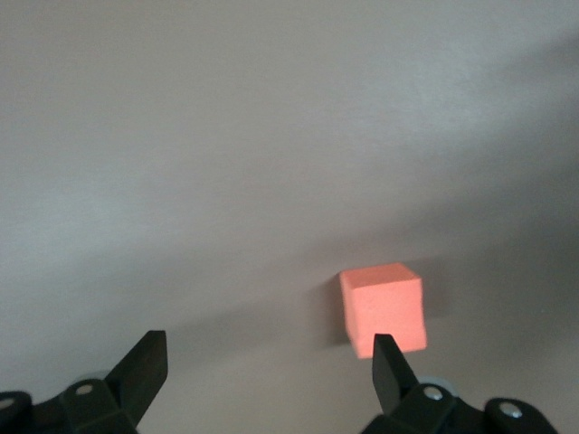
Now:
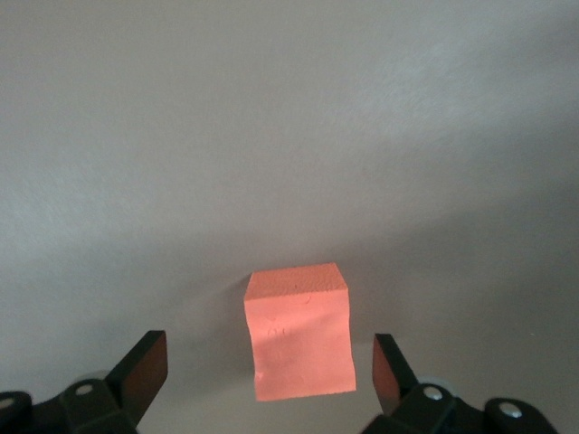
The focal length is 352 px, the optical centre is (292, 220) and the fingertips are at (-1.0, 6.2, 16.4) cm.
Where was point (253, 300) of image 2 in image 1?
[356, 288]
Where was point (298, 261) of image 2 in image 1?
[374, 261]
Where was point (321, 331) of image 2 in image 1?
[403, 308]
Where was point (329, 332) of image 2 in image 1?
[409, 309]
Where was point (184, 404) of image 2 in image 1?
[288, 371]
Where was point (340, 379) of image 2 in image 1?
[416, 340]
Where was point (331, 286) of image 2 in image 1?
[408, 276]
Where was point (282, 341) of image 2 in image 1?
[376, 316]
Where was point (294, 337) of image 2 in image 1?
[384, 313]
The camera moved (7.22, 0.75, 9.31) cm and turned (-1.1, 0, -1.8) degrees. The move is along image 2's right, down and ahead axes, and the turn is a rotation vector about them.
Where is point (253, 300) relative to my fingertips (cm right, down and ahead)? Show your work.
In image 1: (356, 288)
Lens distortion: small
Corrected for the turn = (356, 288) rotated by (1.1, 0, 1.8) degrees = (354, 283)
Disparity in x = 354 − 253 = 101 px
Pixels from centre = 354 − 292 = 62 px
Depth = (focal length × move right − pixels from centre × move ahead) / disparity = (352 × 7.22 − 62 × 9.31) / 101 = (2541.44 − 577.22) / 101 = 1964.22 / 101 = 19.4 cm
Right of the camera = (x − centre x) × depth / focal length = (253 − 292) × 19.4 / 352 = -2.1 cm
Down from the camera = (y − centre y) × depth / focal length = (300 − 220) × 19.4 / 352 = 4.4 cm
Offset = (right, down, depth) − fingertips = (-2.1, 4.4, 19.4) − (-1.0, 6.2, 16.4) = (-1.1, -1.8, 3.0) cm
Between the fingers? no
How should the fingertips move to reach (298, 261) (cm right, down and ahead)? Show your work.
In image 1: (374, 261)
Lens distortion: small
Corrected for the turn = (374, 261) rotated by (1.1, 0, 1.8) degrees = (373, 257)
Disparity in x = 373 − 298 = 75 px
Pixels from centre = 373 − 292 = 81 px
Depth = (focal length × move right − pixels from centre × move ahead) / disparity = (352 × 7.22 − 81 × 9.31) / 75 = (2541.44 − 754.11) / 75 = 1787.33 / 75 = 23.8 cm
Right of the camera = (x − centre x) × depth / focal length = (298 − 292) × 23.8 / 352 = 0.4 cm
Down from the camera = (y − centre y) × depth / focal length = (261 − 220) × 23.8 / 352 = 2.8 cm
Offset = (right, down, depth) − fingertips = (0.4, 2.8, 23.8) − (-1.0, 6.2, 16.4) = (1.4, -3.4, 7.4) cm
Between the fingers? no
